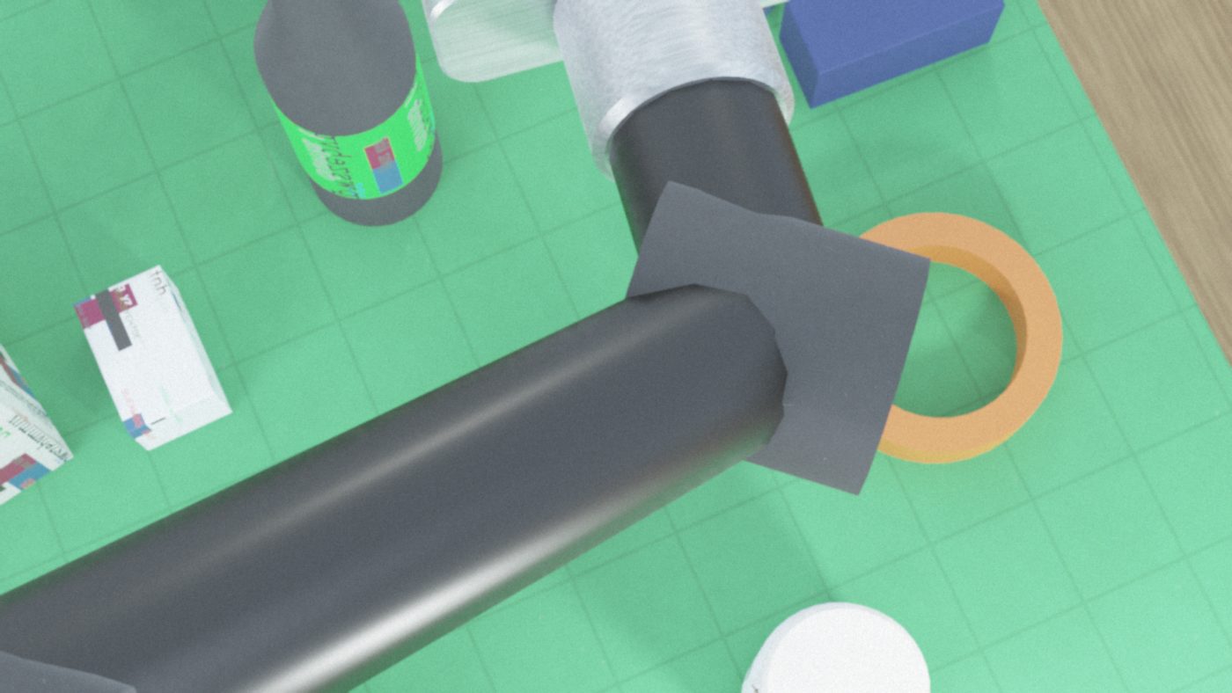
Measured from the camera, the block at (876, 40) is eight hundred seventy-five millimetres away.
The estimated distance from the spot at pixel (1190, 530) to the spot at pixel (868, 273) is three hundred eighty-eight millimetres.
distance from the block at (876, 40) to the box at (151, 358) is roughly three hundred thirty-six millimetres
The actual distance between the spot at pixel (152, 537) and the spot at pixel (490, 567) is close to seventy-eight millimetres.
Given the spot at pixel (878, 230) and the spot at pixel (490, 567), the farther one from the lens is the spot at pixel (878, 230).
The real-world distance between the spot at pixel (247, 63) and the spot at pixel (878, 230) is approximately two hundred ninety-four millimetres.
